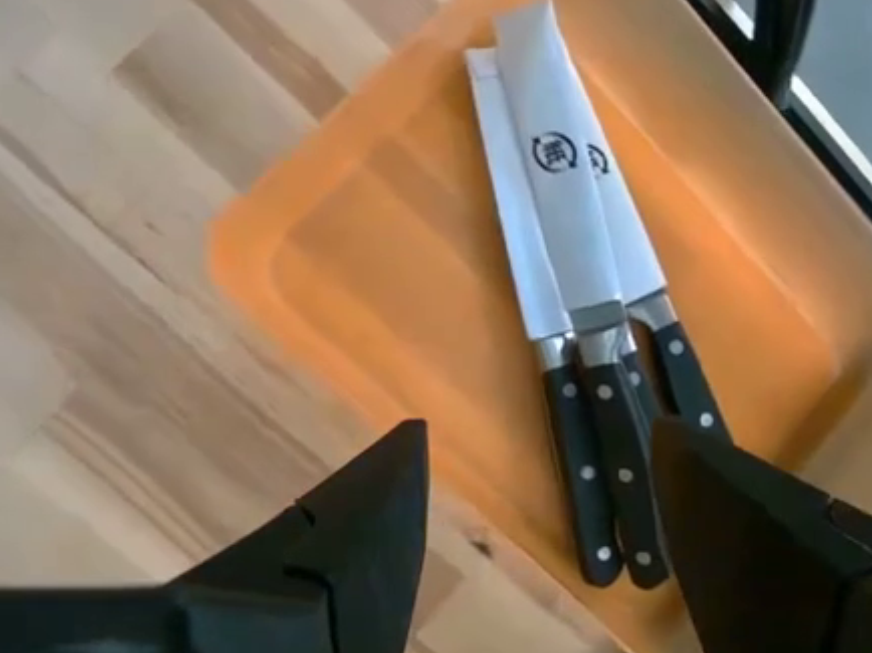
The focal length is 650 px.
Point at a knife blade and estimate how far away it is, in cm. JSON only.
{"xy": [545, 318], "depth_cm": 27.4}
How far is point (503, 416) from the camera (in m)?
0.288
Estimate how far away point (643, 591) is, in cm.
29.8
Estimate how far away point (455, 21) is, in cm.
27.4
